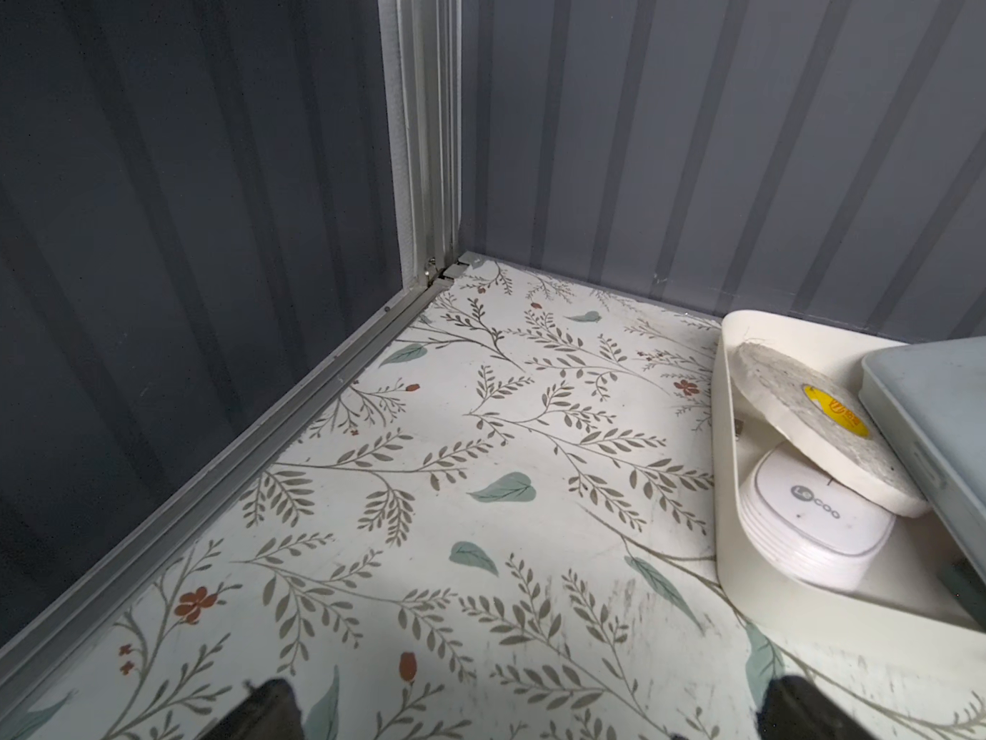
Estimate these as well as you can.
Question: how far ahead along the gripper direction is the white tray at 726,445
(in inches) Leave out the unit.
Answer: 5.3

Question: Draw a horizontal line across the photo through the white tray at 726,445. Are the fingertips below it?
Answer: yes

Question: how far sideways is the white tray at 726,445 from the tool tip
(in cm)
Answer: right: 9.4

